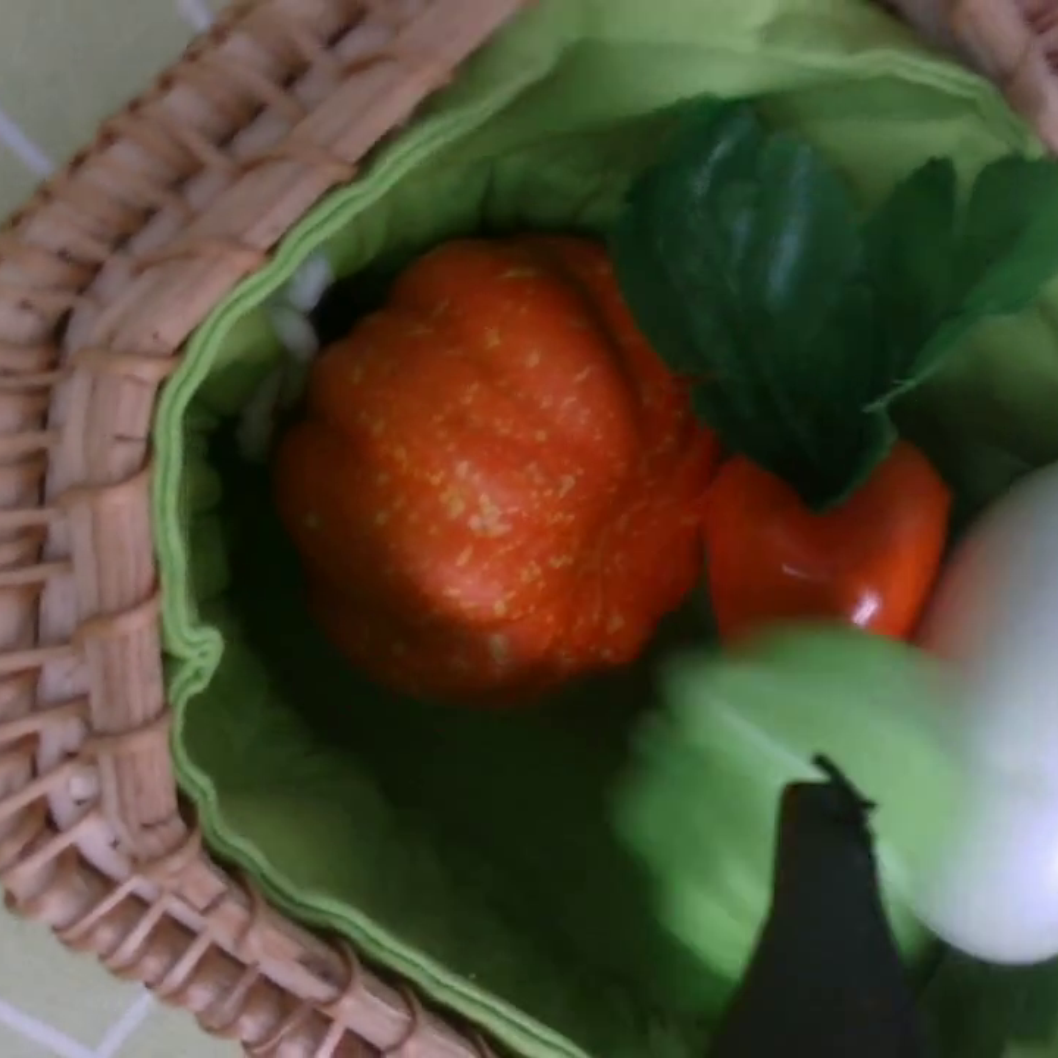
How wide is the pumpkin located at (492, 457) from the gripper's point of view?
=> It's about 6.8 cm across.
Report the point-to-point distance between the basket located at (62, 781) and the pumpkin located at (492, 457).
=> Estimated: 8.0 cm.
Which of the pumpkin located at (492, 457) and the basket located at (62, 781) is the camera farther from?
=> The pumpkin is the more distant one.
